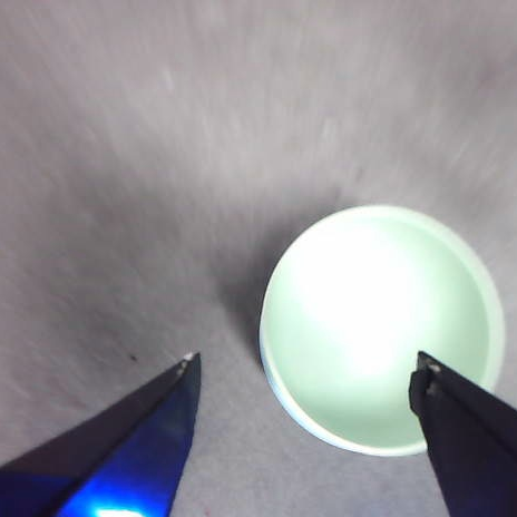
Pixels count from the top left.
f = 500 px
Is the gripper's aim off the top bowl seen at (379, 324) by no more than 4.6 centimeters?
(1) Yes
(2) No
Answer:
2
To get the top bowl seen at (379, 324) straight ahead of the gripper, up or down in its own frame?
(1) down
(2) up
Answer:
1
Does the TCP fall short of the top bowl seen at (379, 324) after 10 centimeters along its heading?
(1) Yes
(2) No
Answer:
1
